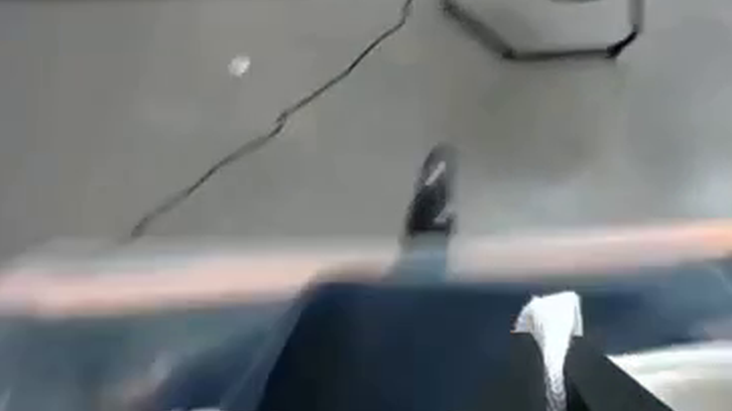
Question: What's the camera's distance to the white cloth at (549, 323)?
A) 0.10 meters
B) 0.16 meters
Answer: A)

Question: Any idea how far the spot at pixel (144, 63) is from the white cloth at (549, 323)?
A) 0.39 meters
B) 0.62 meters
C) 0.97 meters
D) 1.53 meters
Answer: D)

Question: Please estimate how far the spot at pixel (378, 192) lies from the spot at pixel (79, 101).
A) 0.30 meters
B) 0.95 meters
C) 0.44 meters
D) 0.64 meters
Answer: D)

Question: Depth estimate for the spot at pixel (378, 192), please.
A) 0.78 meters
B) 0.28 meters
C) 1.29 meters
D) 0.47 meters
Answer: C)

Question: What's the range from the camera to the spot at pixel (144, 63)?
A) 1.02 meters
B) 2.25 meters
C) 0.69 meters
D) 1.52 meters
Answer: D)

Question: Tell me how far into the scene the spot at pixel (79, 101) sits, measured from the camera.
A) 0.96 meters
B) 1.46 meters
C) 0.63 meters
D) 0.41 meters
Answer: B)

Question: I'd like to know the distance between the spot at pixel (384, 81) and the spot at pixel (664, 5).
A) 0.75 meters
B) 0.10 meters
C) 0.38 meters
D) 0.19 meters
Answer: A)

Question: How far apart are the spot at pixel (716, 135) and the spot at pixel (101, 325) in real space, point to point?
A) 0.98 meters
B) 1.40 meters
Answer: B)

